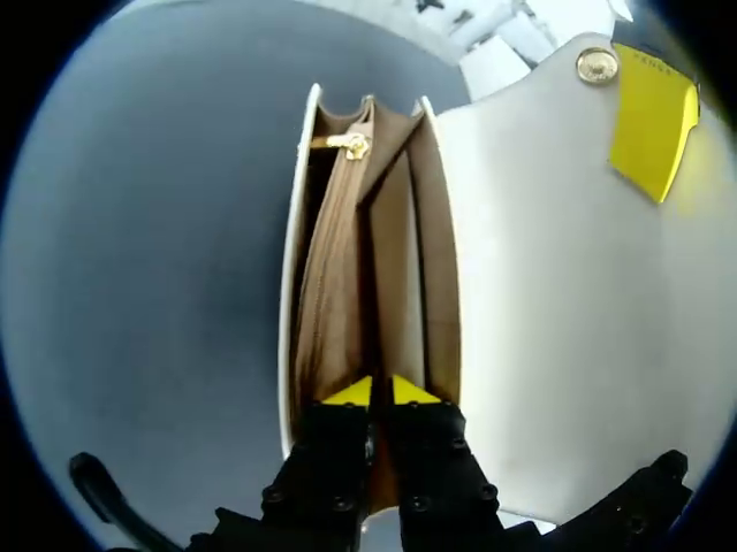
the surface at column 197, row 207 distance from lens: 0.140 metres
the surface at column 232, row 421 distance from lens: 0.138 metres
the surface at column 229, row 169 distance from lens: 0.154 metres
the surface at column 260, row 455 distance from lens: 0.144 metres
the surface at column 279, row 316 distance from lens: 0.169 metres
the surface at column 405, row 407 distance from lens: 0.083 metres
